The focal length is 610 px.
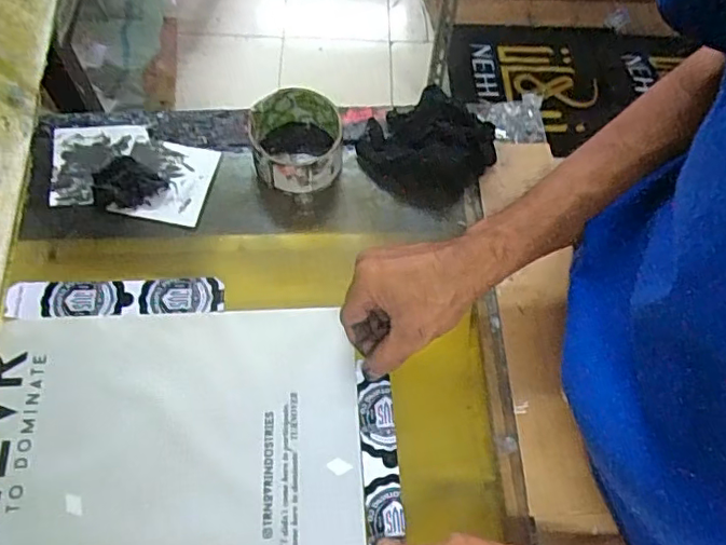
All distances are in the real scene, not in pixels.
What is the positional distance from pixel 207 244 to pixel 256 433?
0.192 meters

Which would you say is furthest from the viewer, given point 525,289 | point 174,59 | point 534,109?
point 174,59

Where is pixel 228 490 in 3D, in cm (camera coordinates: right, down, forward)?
(-9.7, 15.7, 44.5)

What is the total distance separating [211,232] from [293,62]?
1.224 m

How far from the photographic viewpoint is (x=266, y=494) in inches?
17.53

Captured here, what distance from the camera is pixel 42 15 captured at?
0.150m

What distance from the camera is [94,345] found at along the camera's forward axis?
479 millimetres

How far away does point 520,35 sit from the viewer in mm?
1659

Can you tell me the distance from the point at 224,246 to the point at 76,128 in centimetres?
16.8

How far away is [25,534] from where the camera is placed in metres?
0.421

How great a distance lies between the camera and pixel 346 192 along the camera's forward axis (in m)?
0.557

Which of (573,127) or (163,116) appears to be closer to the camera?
(163,116)

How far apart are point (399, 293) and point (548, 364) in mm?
149

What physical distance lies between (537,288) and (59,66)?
2.028ft

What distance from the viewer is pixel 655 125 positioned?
407 mm

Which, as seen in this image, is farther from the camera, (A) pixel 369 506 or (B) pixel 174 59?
(B) pixel 174 59

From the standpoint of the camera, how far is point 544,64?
5.314 feet

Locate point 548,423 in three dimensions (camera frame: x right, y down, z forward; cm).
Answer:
(14.3, 11.7, 47.2)

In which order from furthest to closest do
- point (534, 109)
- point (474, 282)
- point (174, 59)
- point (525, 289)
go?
point (174, 59) → point (534, 109) → point (525, 289) → point (474, 282)

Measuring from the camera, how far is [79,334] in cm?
48.2

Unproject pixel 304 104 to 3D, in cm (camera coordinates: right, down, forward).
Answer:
(-5.3, -15.2, 55.0)

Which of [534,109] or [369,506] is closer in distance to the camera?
[369,506]

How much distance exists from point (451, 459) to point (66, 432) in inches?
11.78
